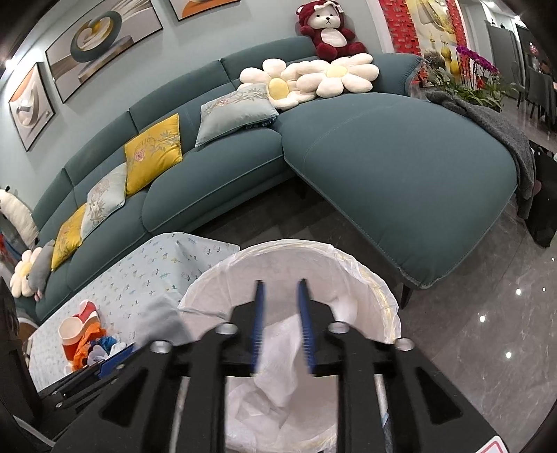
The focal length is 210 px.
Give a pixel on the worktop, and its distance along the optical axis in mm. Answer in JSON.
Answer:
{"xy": [150, 279], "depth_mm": 358}

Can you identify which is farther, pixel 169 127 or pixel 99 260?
pixel 169 127

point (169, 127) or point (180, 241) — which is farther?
point (169, 127)

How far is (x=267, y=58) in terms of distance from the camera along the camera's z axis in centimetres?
111.3

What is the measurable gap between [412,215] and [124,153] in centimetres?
155.4

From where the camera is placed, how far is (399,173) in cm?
40.5

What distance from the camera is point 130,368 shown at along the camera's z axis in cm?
5.0

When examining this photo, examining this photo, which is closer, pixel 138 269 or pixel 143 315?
pixel 143 315

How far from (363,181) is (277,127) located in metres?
0.631

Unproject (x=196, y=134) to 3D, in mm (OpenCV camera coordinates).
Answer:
(-502, -597, 1128)

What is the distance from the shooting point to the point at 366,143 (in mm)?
512

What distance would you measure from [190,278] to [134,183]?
0.937 meters

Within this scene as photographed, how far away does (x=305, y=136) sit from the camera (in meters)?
0.704

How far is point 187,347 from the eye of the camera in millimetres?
70

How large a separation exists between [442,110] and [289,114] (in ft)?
2.299

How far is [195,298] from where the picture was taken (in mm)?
257

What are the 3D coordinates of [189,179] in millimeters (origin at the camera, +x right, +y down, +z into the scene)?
(-374, -226, 824)

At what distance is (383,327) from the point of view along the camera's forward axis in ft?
0.557
